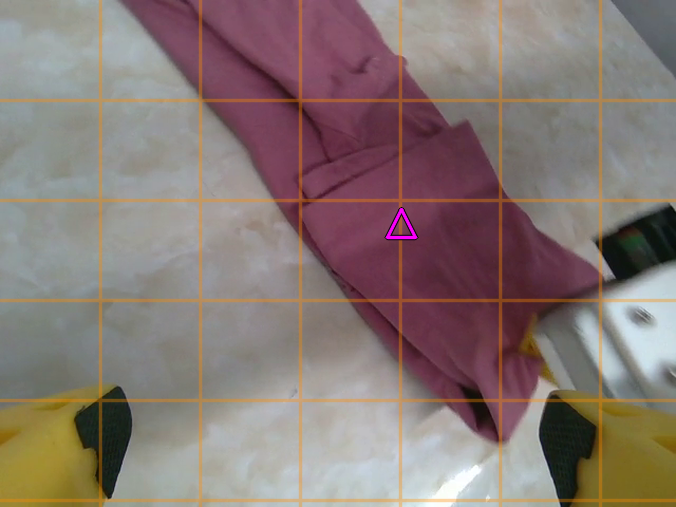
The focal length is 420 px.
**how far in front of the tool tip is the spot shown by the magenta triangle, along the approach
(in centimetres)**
19.6

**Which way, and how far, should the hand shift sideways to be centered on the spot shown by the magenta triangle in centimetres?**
right 4.6

